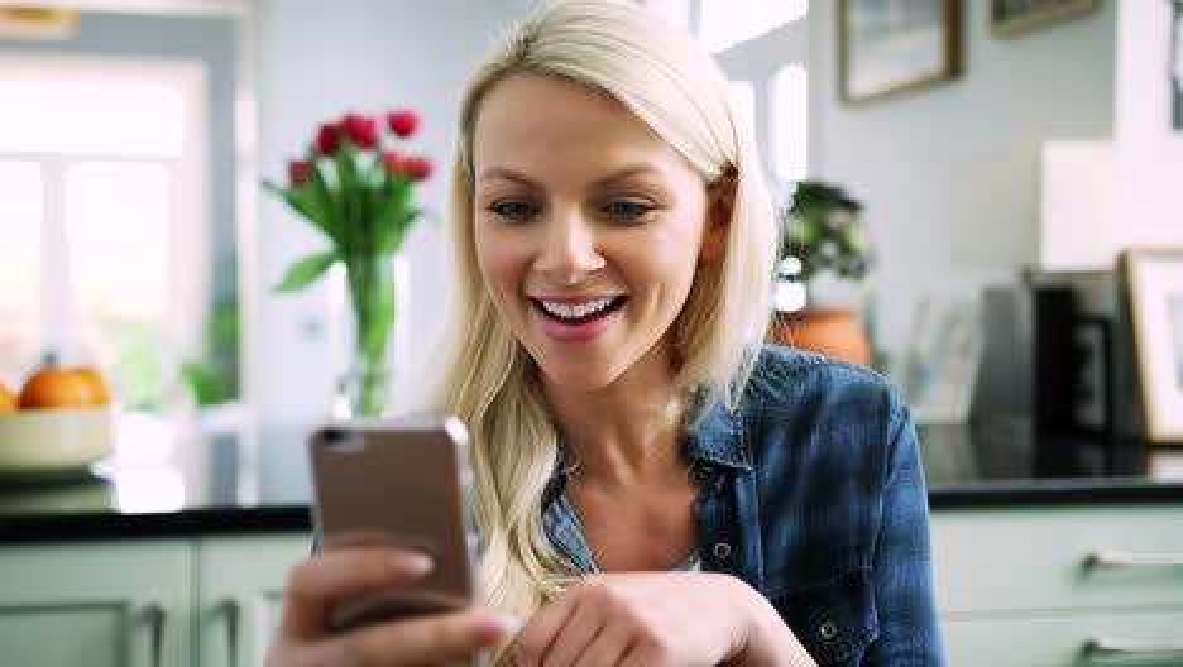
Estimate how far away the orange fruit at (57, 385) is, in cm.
160.2
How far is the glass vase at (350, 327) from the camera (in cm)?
190.1
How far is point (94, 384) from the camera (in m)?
1.648
